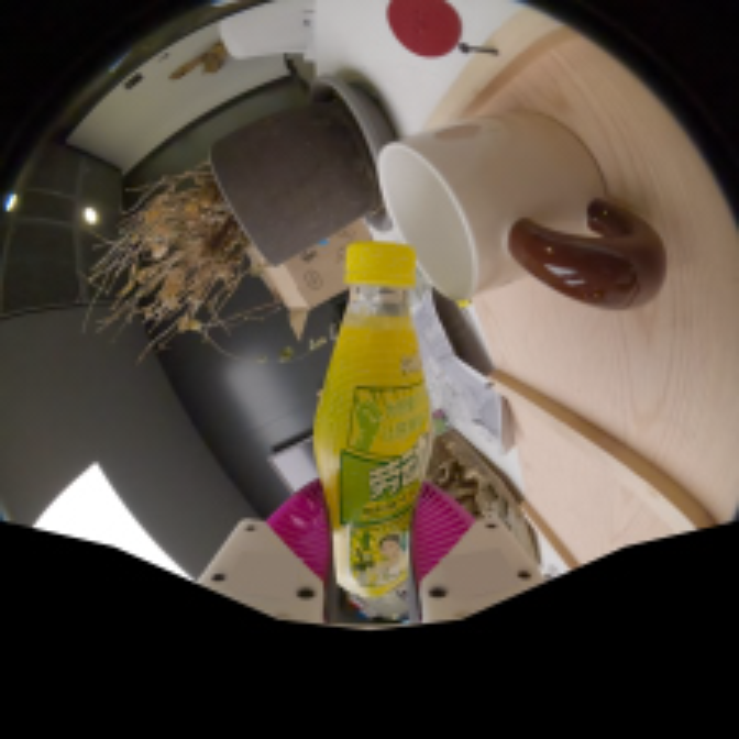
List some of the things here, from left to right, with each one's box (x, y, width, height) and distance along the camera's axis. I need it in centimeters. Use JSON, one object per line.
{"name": "dark gray pot", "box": [211, 99, 172, 165], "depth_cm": 25.5}
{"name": "cardboard box", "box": [251, 221, 122, 89], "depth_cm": 65.7}
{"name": "white mug", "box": [379, 112, 284, 198], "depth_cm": 8.0}

